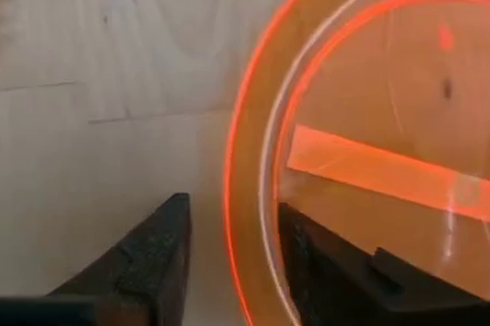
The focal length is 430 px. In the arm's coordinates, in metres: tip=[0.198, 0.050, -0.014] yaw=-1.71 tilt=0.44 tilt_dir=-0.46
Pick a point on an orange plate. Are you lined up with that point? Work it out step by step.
Orange plate: pixel (421, 148)
Spot straight below the gripper: (223, 208)
Gap right in the picture ≈ 0.059 m
Gap up in the picture ≈ 0.016 m
Picture right, in the arm's axes = (cos(yaw), sin(yaw)) = (cos(-1.71), sin(-1.71)) = (-0.139, -0.990)
Picture up, in the arm's axes = (-sin(yaw), cos(yaw)) = (0.990, -0.139)
Move = gap right * picture right + gap up * picture up = 0.059 * (-0.139, -0.990) + 0.016 * (0.990, -0.139) = (0.008, -0.061) m
Target = tip + move = (0.198, 0.050) + (0.008, -0.061) = (0.206, -0.011) m
Length of the move = sqrt(0.008^2 + (-0.061)^2) = 0.062 m
Lined up (within 0.02 m)? 0.062 >= 0.02, so no
